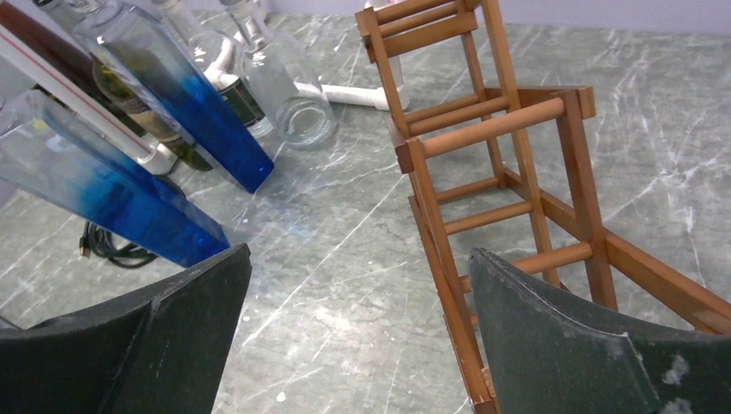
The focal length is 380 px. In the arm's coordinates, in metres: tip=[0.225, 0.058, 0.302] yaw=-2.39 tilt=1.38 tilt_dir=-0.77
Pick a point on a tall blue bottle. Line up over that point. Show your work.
Tall blue bottle: pixel (125, 36)
Spot straight below the gripper: (434, 352)
Offset right in the image ≈ -0.237 m
Offset up in the image ≈ 0.246 m
Image right, in the arm's axes = (cos(yaw), sin(yaw)) = (cos(-2.39), sin(-2.39)) = (-0.731, -0.683)
Image up, in the arm's axes = (-sin(yaw), cos(yaw)) = (0.683, -0.731)
Move = offset right × image right + offset up × image up = -0.237 × (-0.731, -0.683) + 0.246 × (0.683, -0.731) = (0.341, -0.018) m
Target = tip + move = (0.225, 0.058) + (0.341, -0.018) = (0.566, 0.040) m
Distance to move = √(0.341² + (-0.018)²) = 0.341 m
Lined up to begin with (within 0.02 m)? 0.341 ≥ 0.02, so no
